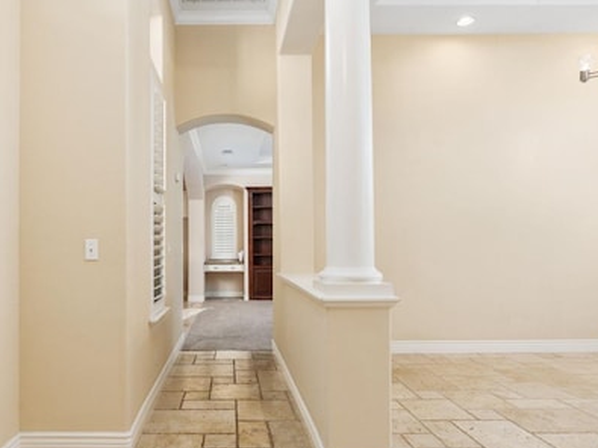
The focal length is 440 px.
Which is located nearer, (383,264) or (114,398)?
(114,398)

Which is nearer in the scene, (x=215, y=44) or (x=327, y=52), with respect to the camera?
(x=327, y=52)

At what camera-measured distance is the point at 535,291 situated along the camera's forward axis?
5154 millimetres

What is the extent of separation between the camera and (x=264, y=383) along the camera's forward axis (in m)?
3.60

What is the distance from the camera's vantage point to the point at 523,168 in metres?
5.21

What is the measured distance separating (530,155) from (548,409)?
2843mm

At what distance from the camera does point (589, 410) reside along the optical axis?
11.2ft

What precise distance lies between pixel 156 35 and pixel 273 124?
1.42 m

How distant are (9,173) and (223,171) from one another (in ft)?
25.5

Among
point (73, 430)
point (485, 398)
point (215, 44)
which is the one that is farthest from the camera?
point (215, 44)

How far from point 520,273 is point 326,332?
3.65 m

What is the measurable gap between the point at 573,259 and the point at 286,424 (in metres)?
3.94

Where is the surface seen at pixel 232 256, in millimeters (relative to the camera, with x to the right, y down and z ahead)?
(-1628, 782, 10219)

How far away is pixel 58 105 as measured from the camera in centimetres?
225

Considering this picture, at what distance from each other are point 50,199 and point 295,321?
73.9 inches

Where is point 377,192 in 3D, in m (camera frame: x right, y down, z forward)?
(0.80, -0.32, 4.93)

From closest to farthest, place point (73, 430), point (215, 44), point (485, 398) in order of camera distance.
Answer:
point (73, 430)
point (485, 398)
point (215, 44)

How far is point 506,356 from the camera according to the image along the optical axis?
4910 millimetres

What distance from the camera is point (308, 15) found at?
361cm

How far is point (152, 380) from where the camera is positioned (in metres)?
2.95

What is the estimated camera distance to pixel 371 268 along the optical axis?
7.72 ft

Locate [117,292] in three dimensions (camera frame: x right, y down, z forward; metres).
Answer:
(-1.00, 0.38, 2.25)

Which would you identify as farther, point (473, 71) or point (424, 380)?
point (473, 71)
